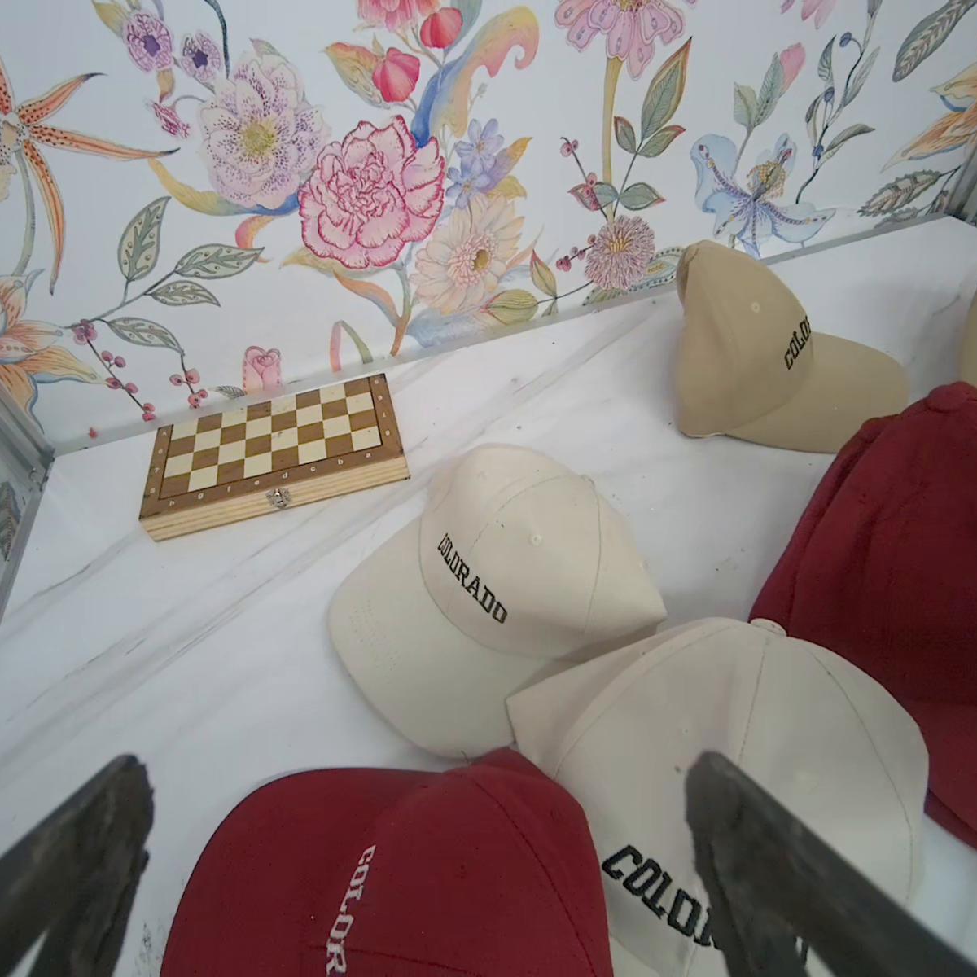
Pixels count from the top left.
- the dark red baseball cap at (941, 575) L/R of the jaws: Right.
- the dark red baseball cap at (941, 575) ahead of fingertips along the approach axis: 0.174 m.
